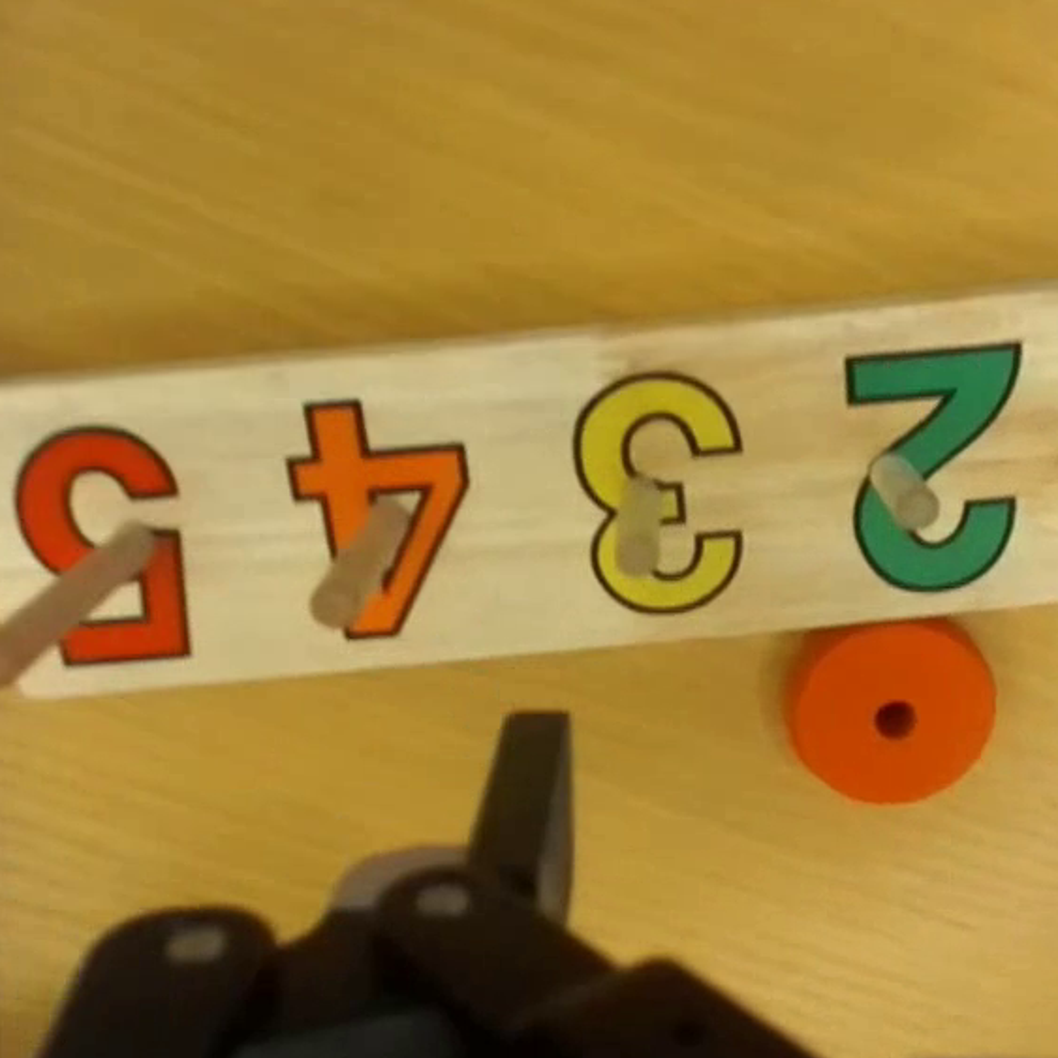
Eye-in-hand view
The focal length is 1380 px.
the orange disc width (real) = 0.036 m
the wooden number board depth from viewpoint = 0.218 m
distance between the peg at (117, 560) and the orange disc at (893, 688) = 0.128 m
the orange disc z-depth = 0.239 m
